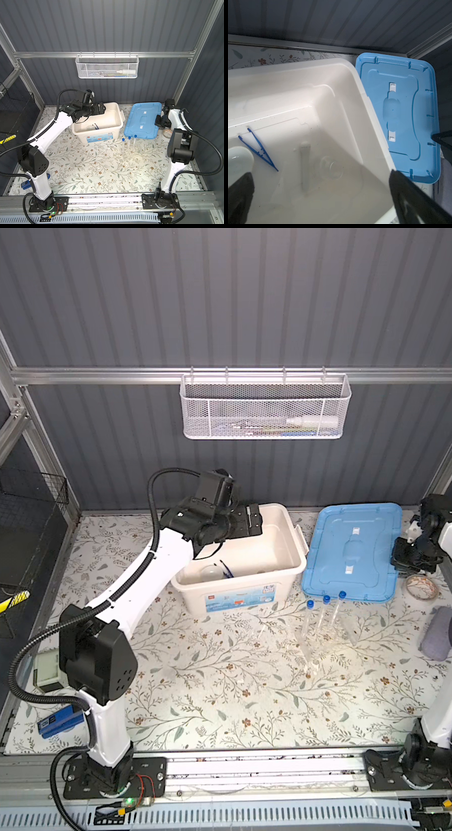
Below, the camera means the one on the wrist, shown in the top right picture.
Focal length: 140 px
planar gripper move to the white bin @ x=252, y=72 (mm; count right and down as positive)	-86, -38
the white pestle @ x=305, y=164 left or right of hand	left
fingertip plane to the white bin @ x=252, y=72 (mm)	111
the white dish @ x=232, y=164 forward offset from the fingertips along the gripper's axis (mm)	123
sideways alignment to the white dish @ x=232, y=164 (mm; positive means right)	-164
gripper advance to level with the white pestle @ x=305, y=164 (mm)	169
